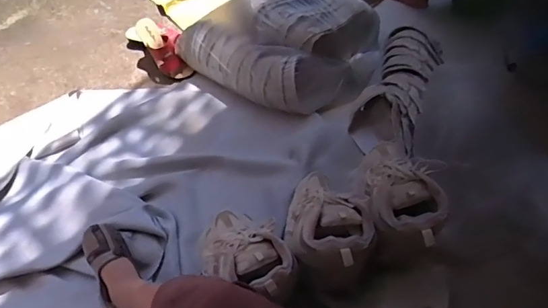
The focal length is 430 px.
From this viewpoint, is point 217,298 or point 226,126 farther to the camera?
point 226,126

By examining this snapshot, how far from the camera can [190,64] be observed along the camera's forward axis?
134.8cm

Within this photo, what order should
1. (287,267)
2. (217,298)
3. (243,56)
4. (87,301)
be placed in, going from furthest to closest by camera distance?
(243,56) → (87,301) → (287,267) → (217,298)

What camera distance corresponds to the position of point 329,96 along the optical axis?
4.041 feet

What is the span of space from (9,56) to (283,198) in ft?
3.791

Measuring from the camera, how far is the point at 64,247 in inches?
39.18

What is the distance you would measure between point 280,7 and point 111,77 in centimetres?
60.7

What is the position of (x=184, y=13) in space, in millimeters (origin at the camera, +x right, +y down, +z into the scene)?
(-333, -524, 1604)

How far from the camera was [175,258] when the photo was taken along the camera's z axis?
0.976 m

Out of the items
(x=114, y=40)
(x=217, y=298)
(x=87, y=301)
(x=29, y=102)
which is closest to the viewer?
(x=217, y=298)

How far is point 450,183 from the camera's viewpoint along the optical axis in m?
1.086

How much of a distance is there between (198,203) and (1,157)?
622 millimetres

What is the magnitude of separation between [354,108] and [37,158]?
89.0 centimetres

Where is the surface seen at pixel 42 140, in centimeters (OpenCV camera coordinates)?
(-66.6, -3.8, 123.8)

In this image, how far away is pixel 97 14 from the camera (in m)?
1.654

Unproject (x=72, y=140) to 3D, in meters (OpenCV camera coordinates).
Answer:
(-0.572, -0.039, 1.221)

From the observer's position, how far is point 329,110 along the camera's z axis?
1.233 m

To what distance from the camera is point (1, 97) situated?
1381mm

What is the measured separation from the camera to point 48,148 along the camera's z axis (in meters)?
1.207

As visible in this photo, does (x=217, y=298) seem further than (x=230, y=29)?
No

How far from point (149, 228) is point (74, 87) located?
0.644m

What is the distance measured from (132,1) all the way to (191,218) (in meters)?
1.051

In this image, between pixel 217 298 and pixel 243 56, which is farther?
pixel 243 56
